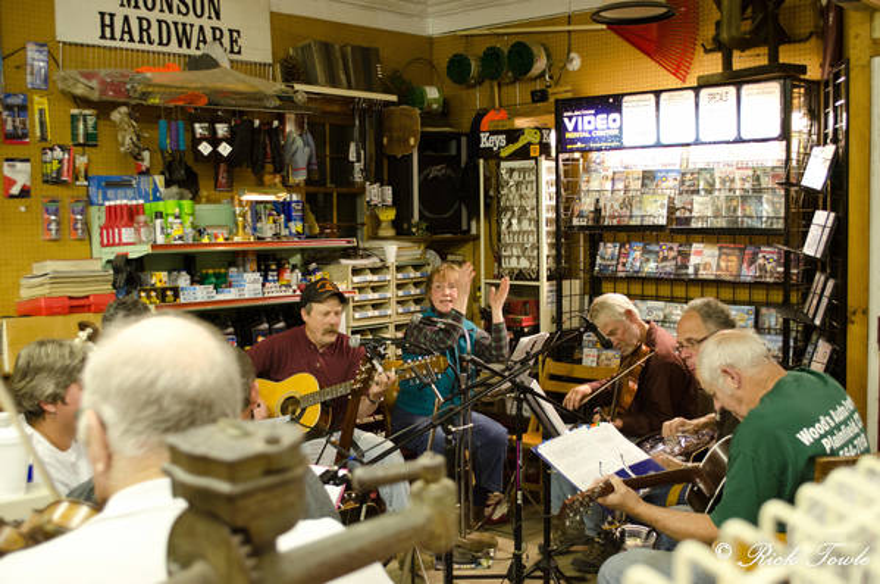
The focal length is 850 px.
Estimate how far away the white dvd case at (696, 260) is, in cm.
616.8
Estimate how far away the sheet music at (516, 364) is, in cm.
427.3
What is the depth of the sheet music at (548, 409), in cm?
377.3
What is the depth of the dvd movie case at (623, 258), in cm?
650.8
